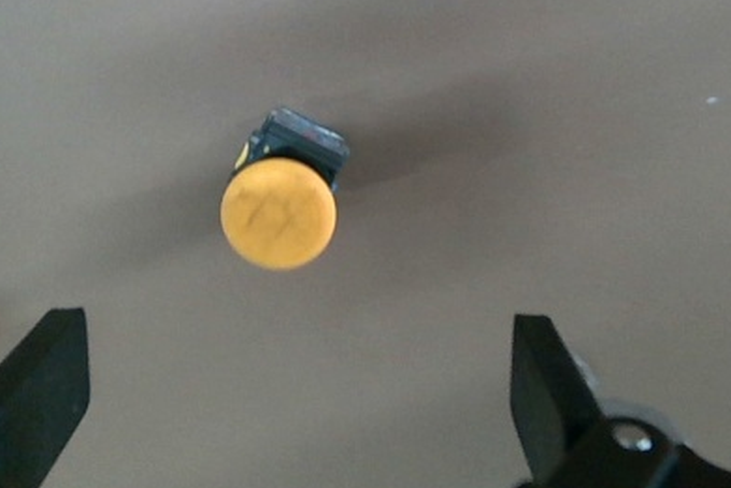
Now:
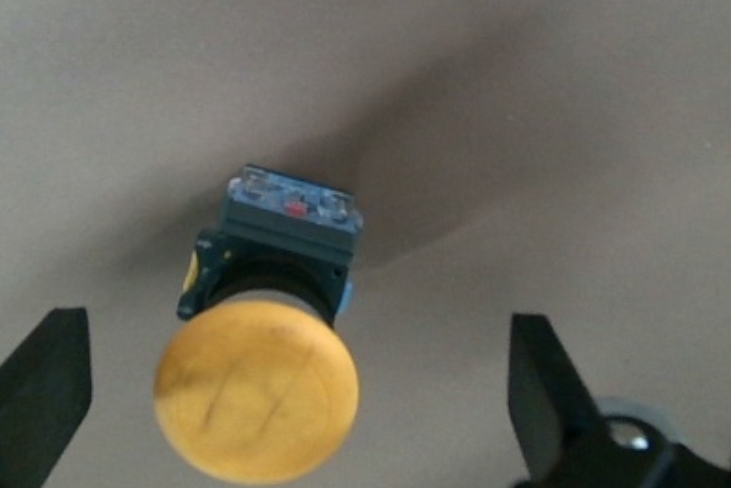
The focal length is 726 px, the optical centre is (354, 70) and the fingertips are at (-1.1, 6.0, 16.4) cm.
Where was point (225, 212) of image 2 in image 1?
[266, 126]
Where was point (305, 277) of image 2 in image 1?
[313, 165]
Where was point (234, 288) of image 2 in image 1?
[273, 158]
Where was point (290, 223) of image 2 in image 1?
[306, 141]
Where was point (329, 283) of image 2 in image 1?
[326, 174]
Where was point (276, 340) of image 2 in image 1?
[296, 181]
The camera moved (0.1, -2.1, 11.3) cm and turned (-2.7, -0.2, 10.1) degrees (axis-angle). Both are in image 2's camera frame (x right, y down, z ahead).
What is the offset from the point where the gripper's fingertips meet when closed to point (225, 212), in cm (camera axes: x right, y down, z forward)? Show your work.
Same point in image 1: (266, 126)
Lens distortion: small
Without the rotation = (266, 126) rotated by (2.7, 0.2, -10.1) degrees = (277, 106)
Shift in y = 106 − 212 = -106 px
Pixels from centre = 106 − 70 = 36 px
Depth = (focal length × move down − pixels from centre × move ahead) / shift = (726 × (-2.1) − 36 × 11.3) / (-106) = (-1524.6 − 406.8) / (-106) = -1931.4 / (-106) = 18.2 cm
Right of the camera = (x − centre x) × depth / focal length = (225 − 354) × 18.2 / 726 = -3.2 cm
Down from the camera = (y − centre y) × depth / focal length = (212 − 70) × 18.2 / 726 = 3.6 cm
Offset = (right, down, depth) − fingertips = (-3.2, 3.6, 18.2) − (-1.1, 6.0, 16.4) = (-2.1, -2.4, 1.8) cm
Between the fingers? no
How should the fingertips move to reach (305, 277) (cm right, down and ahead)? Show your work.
Same point in image 1: (313, 165)
Lens distortion: small
Without the rotation = (313, 165) rotated by (2.7, 0.2, -10.1) degrees = (330, 136)
Shift in y = 136 − 277 = -141 px
Pixels from centre = 136 − 70 = 66 px
Depth = (focal length × move down − pixels from centre × move ahead) / shift = (726 × (-2.1) − 66 × 11.3) / (-141) = (-1524.6 − 745.8) / (-141) = -2270.4 / (-141) = 16.1 cm
Right of the camera = (x − centre x) × depth / focal length = (305 − 354) × 16.1 / 726 = -1.1 cm
Down from the camera = (y − centre y) × depth / focal length = (277 − 70) × 16.1 / 726 = 4.6 cm
Offset = (right, down, depth) − fingertips = (-1.1, 4.6, 16.1) − (-1.1, 6.0, 16.4) = (0.0, -1.4, -0.3) cm
Between the fingers? maybe
